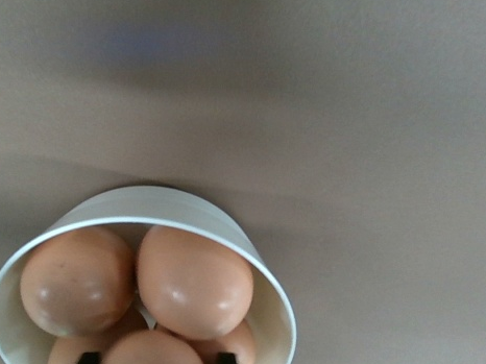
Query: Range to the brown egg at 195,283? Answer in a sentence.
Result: The camera sees the brown egg at 195,283 at a depth of 13.3 cm.
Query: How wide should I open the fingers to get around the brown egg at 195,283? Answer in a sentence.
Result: The true width of the brown egg at 195,283 is 4.3 cm.
